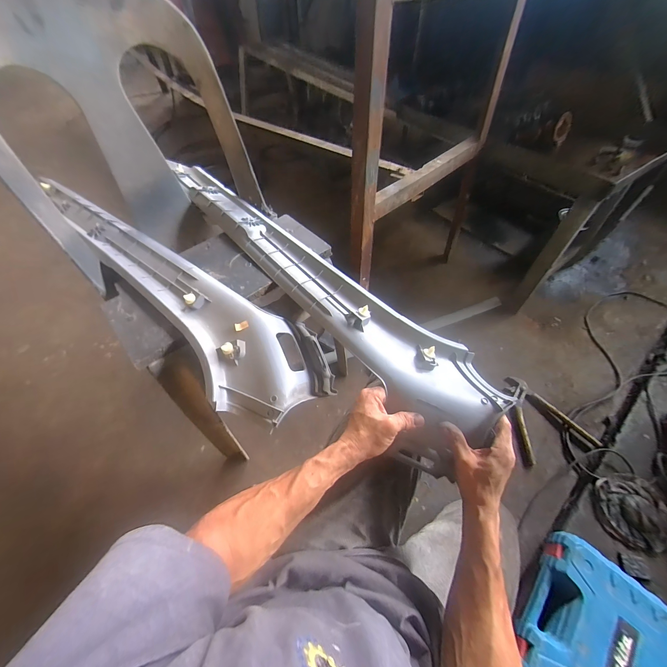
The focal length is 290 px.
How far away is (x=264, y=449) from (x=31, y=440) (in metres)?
0.610

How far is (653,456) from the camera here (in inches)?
28.04

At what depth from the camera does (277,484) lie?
34.8 centimetres

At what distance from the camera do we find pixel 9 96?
142.0 centimetres

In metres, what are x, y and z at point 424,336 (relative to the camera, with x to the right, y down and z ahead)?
(0.141, 0.004, 0.449)

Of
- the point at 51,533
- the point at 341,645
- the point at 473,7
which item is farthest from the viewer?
the point at 473,7

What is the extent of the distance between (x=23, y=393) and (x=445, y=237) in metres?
1.517

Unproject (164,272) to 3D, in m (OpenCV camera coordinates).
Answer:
(-0.304, -0.111, 0.516)

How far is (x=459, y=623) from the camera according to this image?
13.48 inches

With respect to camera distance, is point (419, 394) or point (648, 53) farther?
point (648, 53)

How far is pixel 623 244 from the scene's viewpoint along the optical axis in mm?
1122

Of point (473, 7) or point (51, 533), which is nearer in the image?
point (51, 533)

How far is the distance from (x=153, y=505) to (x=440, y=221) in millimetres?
1336

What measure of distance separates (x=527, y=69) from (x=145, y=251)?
1419 mm

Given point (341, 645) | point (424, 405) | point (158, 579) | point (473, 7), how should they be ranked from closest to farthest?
point (158, 579), point (341, 645), point (424, 405), point (473, 7)

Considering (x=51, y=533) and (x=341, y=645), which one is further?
(x=51, y=533)

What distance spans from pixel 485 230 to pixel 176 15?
4.204ft

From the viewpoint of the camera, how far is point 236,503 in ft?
1.089

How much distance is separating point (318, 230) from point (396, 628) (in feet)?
4.873

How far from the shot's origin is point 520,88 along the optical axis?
1.059 metres

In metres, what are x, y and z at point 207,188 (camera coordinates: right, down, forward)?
(-0.291, -0.336, 0.665)

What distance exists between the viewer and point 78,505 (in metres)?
0.669

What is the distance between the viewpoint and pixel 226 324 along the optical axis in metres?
0.455
